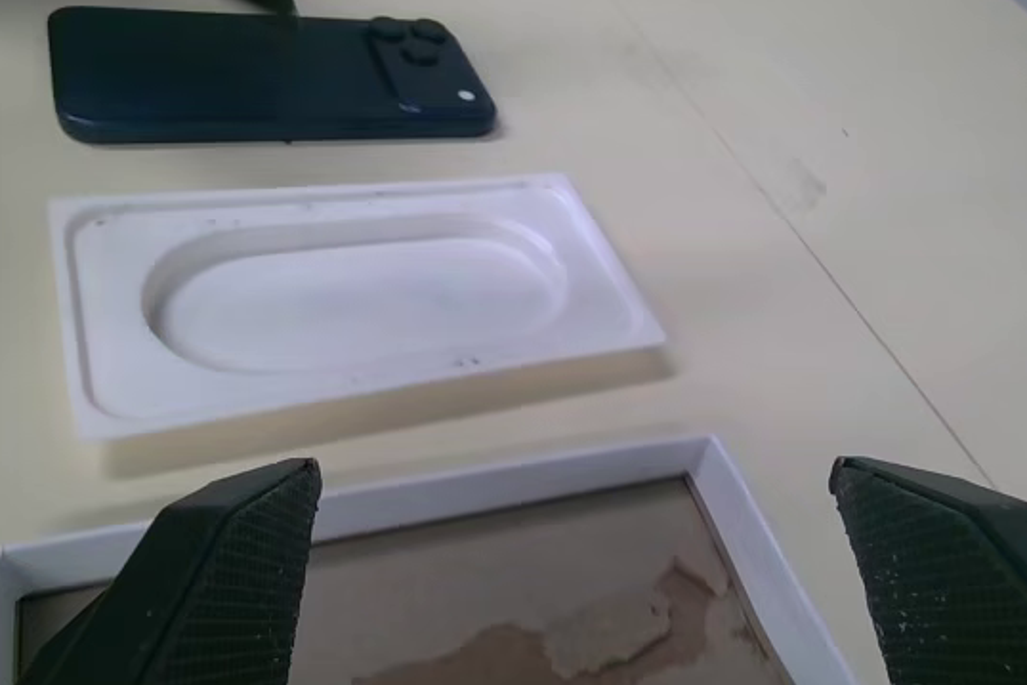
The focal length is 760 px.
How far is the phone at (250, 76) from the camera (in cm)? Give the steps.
Physical size ≈ 15.7 cm
Endpoints: (52, 76), (476, 76)
Apparent size = 476 − 52 = 424 px
Depth = focal length × physical size / apparent size = 760 × 15.7 / 424 = 28.1 cm
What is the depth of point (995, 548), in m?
0.070
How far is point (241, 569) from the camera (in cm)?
7.4
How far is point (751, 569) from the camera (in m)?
0.212
